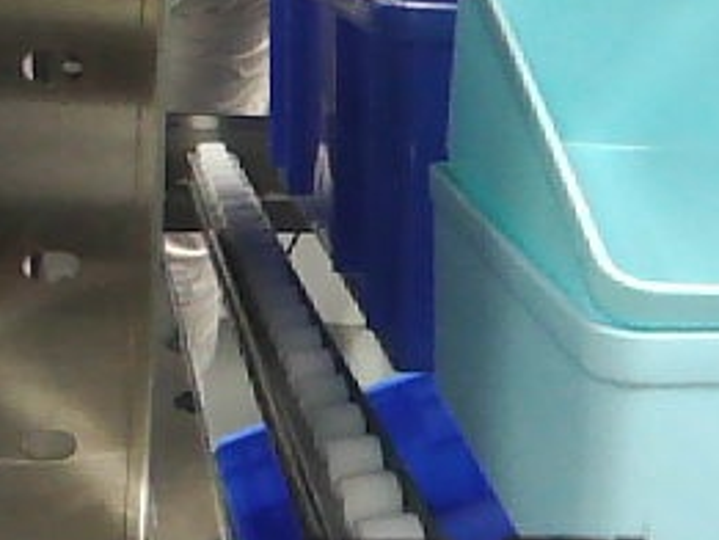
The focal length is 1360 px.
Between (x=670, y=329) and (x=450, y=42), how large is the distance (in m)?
0.207

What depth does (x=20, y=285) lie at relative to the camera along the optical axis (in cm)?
33.2

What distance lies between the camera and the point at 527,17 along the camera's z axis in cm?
55.2

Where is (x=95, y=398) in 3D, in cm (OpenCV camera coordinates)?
(-6.8, 3.3, 35.6)

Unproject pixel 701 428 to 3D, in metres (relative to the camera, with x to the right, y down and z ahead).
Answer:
(0.092, 0.043, 0.364)

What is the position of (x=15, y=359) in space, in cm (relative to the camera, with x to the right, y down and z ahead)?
(-8.4, 2.2, 34.1)

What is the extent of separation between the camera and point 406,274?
0.552 metres

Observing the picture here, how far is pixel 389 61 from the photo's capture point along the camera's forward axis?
55.3 cm

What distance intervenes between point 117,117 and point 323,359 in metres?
0.172

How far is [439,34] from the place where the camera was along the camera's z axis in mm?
530

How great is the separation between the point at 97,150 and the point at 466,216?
0.149 metres

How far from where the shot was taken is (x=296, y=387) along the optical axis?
0.432 metres

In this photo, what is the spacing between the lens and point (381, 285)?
1.924 ft

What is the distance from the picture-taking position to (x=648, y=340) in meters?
0.352

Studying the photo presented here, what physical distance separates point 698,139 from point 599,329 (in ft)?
0.850

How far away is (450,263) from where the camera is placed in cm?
45.7
